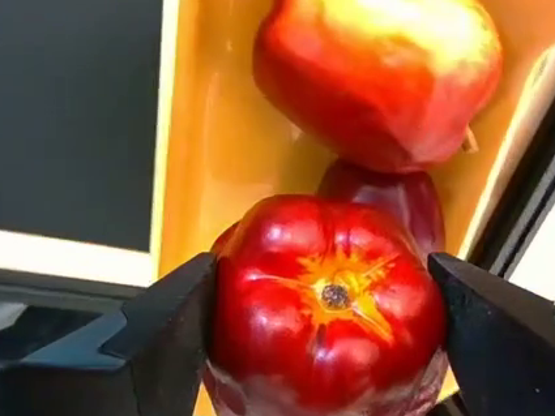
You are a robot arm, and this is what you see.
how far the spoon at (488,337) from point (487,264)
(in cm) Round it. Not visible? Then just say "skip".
skip
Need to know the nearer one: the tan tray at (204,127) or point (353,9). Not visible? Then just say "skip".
Looks like point (353,9).
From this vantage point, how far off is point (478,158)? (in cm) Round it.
About 17 cm.
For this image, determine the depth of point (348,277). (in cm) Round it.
9 cm.
